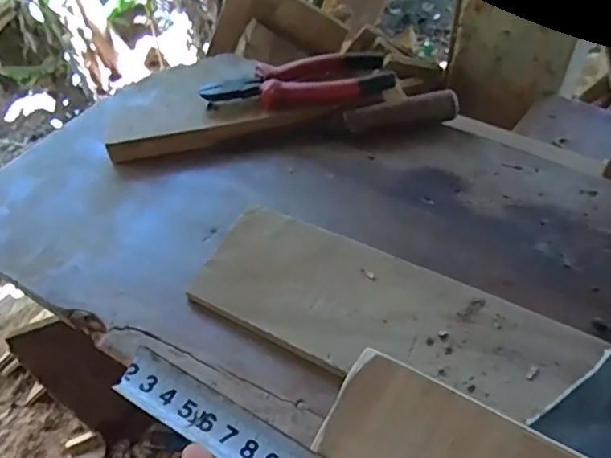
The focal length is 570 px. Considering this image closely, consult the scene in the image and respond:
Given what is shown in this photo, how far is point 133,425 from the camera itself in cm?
117.7

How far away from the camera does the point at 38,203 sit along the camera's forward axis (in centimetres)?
52.9

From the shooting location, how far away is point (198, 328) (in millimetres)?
425

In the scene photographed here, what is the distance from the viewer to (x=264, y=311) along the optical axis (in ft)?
1.37

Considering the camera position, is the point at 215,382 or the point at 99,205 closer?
the point at 215,382

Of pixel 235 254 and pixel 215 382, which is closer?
pixel 215 382

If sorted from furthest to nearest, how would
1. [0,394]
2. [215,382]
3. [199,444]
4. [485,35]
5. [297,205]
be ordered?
1. [0,394]
2. [485,35]
3. [297,205]
4. [215,382]
5. [199,444]

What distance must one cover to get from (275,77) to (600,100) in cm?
205.6

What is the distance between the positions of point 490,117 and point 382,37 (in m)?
0.20

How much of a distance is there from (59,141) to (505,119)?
585mm

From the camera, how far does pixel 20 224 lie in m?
0.51

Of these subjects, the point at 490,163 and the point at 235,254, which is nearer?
the point at 235,254

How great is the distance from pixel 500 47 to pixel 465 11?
6.6 centimetres

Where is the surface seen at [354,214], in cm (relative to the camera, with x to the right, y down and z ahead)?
(4.3, -1.2, 49.5)

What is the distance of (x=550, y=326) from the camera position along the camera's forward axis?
1.268 ft

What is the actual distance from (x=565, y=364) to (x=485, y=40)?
20.64 inches

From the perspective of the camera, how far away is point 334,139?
553 millimetres

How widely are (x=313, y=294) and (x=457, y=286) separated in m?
0.10

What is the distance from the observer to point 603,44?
84.02 inches

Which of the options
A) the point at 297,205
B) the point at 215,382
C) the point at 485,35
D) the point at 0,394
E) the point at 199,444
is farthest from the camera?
the point at 0,394

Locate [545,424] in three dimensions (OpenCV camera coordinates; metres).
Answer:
(0.143, 0.116, 0.339)

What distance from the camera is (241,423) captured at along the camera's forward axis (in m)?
0.23

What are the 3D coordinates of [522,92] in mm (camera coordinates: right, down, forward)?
(294, -186, 773)
